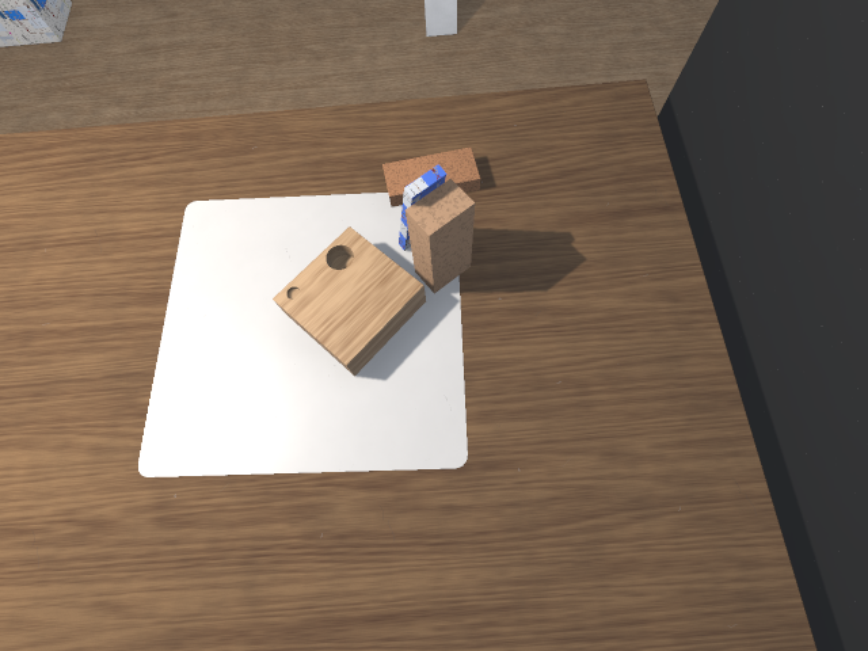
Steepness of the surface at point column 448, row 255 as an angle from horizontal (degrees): 90
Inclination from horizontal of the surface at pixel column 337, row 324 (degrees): 0
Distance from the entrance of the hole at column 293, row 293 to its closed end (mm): 6
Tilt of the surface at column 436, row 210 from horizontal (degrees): 0
